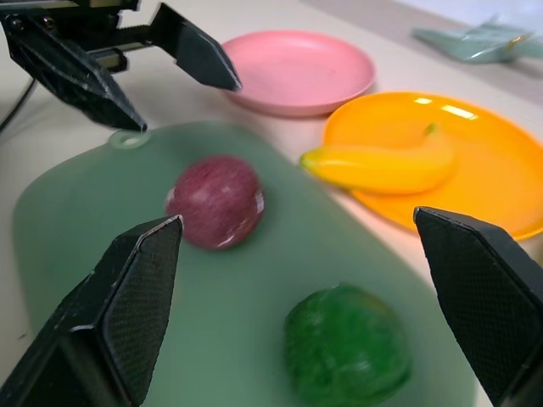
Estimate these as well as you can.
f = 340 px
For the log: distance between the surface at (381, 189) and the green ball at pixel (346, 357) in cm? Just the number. 15.6
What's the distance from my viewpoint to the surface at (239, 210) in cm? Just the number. 20.5
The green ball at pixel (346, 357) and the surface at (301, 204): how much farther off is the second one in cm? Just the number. 13.1
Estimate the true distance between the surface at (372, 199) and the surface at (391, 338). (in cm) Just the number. 13.8
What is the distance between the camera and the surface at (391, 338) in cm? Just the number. 13.7
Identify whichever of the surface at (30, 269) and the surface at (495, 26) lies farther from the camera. surface at (495, 26)
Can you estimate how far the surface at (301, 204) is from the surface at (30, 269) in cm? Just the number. 19.0
